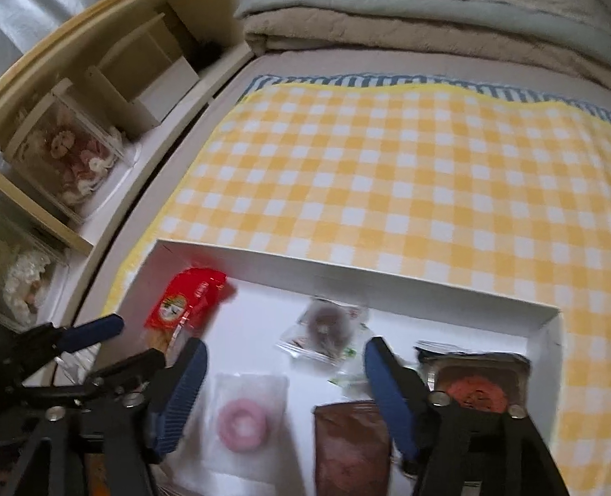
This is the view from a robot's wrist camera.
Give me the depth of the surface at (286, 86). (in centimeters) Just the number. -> 36.0
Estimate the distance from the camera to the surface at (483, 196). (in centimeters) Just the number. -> 21.6
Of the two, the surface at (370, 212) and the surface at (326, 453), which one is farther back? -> surface at (370, 212)
